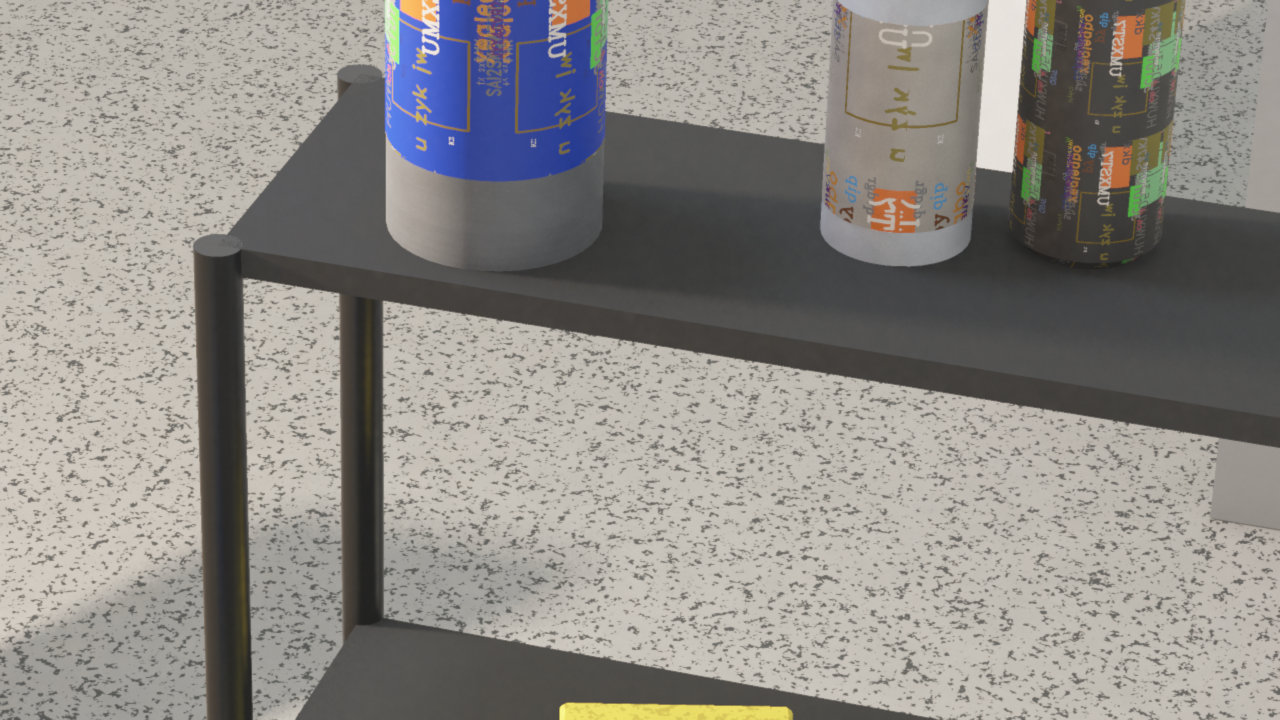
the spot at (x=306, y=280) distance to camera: 1.62 m
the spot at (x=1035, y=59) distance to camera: 1.60 m
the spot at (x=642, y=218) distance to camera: 1.66 m
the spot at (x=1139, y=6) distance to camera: 1.57 m
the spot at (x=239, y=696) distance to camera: 1.72 m
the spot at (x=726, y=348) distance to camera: 1.58 m
